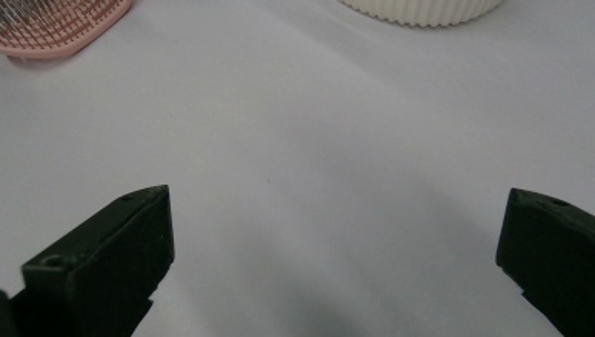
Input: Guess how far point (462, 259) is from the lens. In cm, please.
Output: 14.0 centimetres
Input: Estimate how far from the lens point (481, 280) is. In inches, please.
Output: 5.3 inches
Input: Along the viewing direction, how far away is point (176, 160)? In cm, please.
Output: 18.4 centimetres
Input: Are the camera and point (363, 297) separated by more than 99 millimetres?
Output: Yes
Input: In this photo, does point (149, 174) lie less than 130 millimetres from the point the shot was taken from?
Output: No
